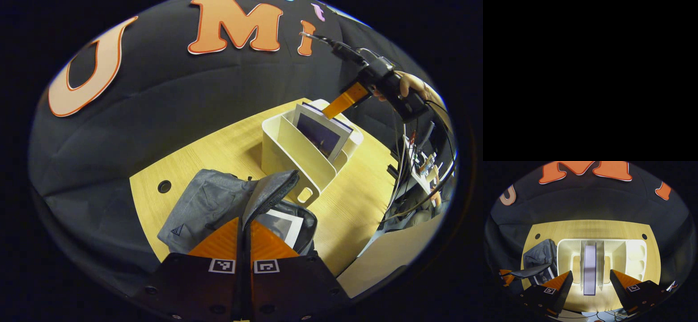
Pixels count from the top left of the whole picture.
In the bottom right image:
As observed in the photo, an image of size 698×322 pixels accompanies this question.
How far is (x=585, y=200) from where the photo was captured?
11.23 inches

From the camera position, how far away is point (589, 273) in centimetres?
15.5

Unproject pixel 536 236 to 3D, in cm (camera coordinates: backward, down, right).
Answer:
(-46.9, -5.2, -45.5)

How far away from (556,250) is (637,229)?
24.64 inches

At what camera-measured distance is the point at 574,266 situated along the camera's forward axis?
37.0 cm

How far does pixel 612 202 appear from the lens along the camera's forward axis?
30.1cm

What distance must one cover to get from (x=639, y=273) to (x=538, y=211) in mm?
632

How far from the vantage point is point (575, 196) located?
25.2 cm

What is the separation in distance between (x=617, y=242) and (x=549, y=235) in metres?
0.472

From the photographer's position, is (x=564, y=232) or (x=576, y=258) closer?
(x=576, y=258)

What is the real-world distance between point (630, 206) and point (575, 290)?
24.71 inches

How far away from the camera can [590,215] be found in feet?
1.484

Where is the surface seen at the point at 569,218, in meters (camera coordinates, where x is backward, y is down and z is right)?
(-0.481, -0.193, -0.153)

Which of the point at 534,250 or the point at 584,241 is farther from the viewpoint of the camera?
the point at 534,250

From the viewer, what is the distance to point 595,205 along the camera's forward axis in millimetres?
340

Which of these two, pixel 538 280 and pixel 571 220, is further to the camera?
pixel 571 220

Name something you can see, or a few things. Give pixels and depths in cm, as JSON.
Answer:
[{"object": "white bookshelf", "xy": [565, 250], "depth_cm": 30.8}, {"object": "book", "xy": [590, 268], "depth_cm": 16.0}]

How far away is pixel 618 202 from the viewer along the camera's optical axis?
0.948 ft
